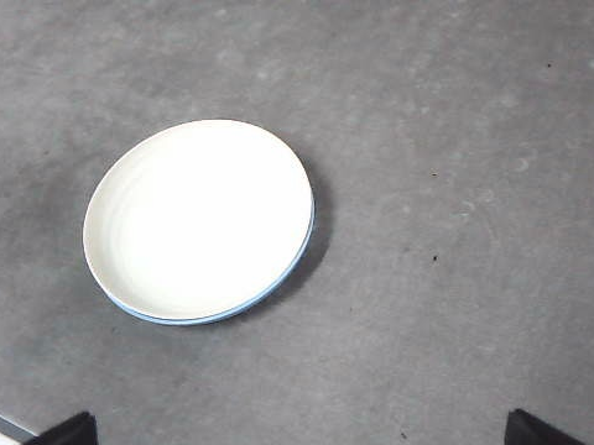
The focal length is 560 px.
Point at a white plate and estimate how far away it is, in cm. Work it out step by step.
Location: (198, 221)
Edge pixels: (96, 279), (301, 165)
Span in the image = √((301 - 96)² + (279 - 165)²) = 235 px
True span ≈ 19.9 cm
Depth = focal length × true span / span in the image = 560 × 19.9 / 235 = 47.4 cm
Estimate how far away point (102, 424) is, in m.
0.434
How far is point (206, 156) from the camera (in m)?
0.530
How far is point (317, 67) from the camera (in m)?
0.592
